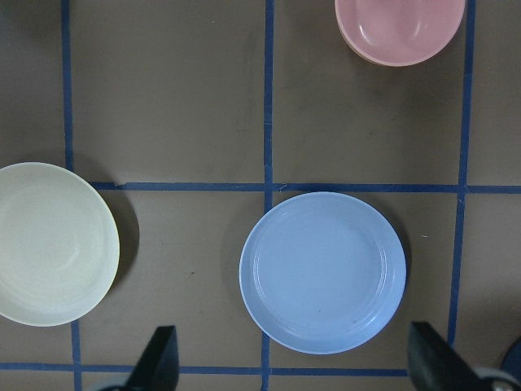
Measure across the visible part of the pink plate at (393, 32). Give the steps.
Actual span: about 12.2 cm
Opposite edges: (341, 32), (455, 32)
Apparent span = 455 - 341 = 114 px
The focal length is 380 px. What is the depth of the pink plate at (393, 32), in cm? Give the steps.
Depth = focal length * actual span / apparent span = 380 * 12.2 / 114 = 40.7 cm
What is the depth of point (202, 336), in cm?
49.0
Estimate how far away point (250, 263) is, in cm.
46.7
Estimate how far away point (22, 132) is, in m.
0.47
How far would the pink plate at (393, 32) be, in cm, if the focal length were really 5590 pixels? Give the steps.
Depth = focal length * actual span / apparent span = 5590 * 12.2 / 114 = 598.2 cm
